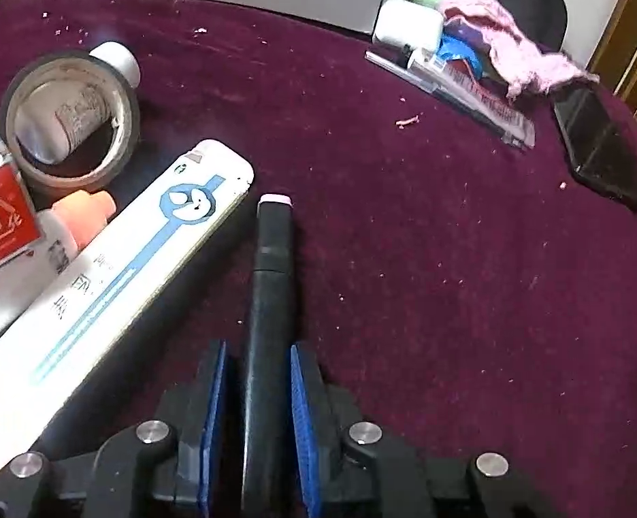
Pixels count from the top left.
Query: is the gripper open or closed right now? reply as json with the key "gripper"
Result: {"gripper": "open"}
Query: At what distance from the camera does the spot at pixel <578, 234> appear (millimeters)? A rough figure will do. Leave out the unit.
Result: 214
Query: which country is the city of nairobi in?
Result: nairobi is in kenya.
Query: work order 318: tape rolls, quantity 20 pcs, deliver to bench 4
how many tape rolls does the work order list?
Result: it lists 20 pcs of tape rolls.
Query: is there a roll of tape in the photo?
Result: yes, there is
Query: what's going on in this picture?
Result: a gripper with blue-lined jaws is positioned around a black pen-like object on a dark purplish-red cloth, with a white box, a roll of tape and other odds and ends nearby.
